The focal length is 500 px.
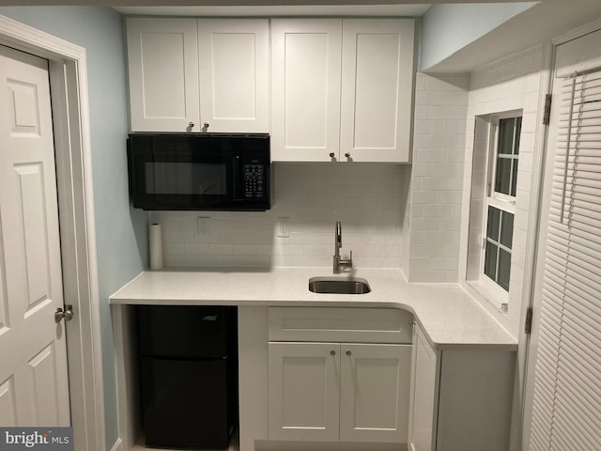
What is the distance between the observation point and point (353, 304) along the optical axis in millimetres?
2516

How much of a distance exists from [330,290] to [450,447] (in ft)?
3.77

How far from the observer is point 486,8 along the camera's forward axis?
65.2 inches

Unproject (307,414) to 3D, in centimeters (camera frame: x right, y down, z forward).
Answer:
(4, 101, 264)

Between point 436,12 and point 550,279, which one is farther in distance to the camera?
point 436,12

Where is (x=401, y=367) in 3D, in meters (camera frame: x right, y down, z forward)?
(0.52, 0.74, 2.57)

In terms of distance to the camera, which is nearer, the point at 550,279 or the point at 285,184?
the point at 550,279

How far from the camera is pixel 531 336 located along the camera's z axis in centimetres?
192

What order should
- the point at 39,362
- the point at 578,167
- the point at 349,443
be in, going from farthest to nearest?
the point at 349,443 > the point at 39,362 > the point at 578,167

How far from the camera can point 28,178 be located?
1.90 meters

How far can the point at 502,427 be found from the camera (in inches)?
82.5

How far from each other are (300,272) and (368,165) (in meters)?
0.78

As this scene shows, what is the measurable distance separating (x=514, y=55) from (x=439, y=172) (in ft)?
2.61

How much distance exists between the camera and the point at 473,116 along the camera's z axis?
2566 mm

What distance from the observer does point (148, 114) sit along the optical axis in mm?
2693

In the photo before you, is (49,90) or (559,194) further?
(49,90)

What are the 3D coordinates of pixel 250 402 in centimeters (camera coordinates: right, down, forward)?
(-27, 94, 263)

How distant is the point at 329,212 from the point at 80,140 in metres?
1.52

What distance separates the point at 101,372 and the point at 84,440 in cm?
31

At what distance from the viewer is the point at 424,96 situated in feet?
8.73

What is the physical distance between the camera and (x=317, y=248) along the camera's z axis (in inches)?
123

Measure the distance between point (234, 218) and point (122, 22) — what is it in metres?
1.25

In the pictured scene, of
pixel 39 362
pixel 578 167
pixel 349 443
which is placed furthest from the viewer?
pixel 349 443
